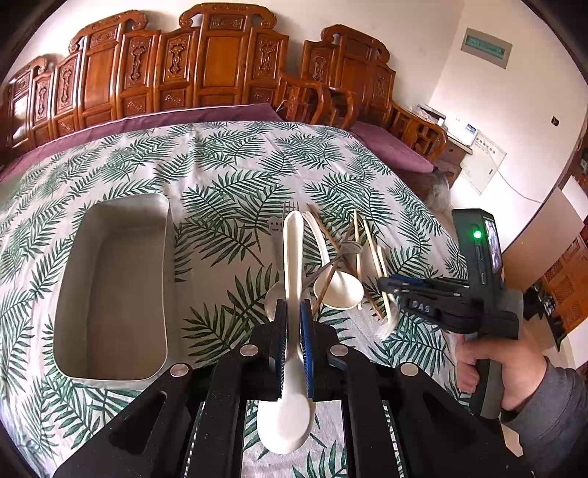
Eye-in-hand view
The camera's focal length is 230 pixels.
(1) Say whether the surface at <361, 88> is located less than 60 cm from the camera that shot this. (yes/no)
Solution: no
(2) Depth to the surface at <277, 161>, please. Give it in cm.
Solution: 43.3 cm
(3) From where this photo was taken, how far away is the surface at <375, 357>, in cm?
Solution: 21.6 cm
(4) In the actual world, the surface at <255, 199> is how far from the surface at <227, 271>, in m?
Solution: 0.139 m
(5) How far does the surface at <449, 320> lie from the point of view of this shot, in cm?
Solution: 14.6 cm
